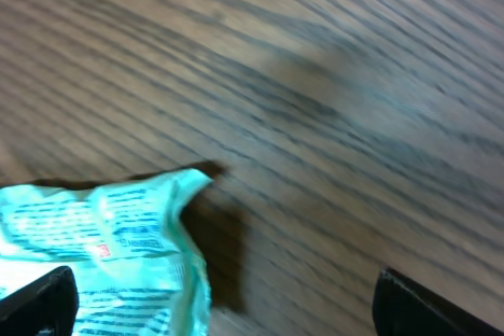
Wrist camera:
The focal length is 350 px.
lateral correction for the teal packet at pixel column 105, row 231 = left
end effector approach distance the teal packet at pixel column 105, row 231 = 3 centimeters
